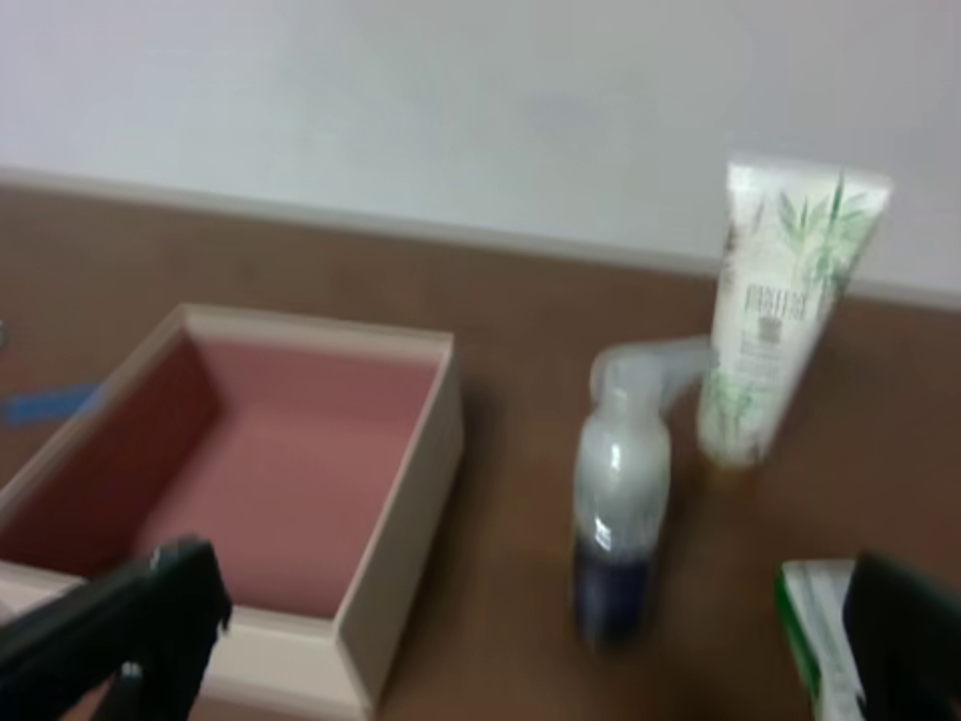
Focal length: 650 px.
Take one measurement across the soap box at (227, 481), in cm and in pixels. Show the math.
Physical span ≈ 21.2 cm
Edges: (62, 427), (427, 548)
Span in the image = √((427 - 62)² + (548 - 427)²) = 385 px
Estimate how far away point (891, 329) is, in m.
0.547
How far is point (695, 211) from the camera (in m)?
0.592
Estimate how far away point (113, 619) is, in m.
0.073
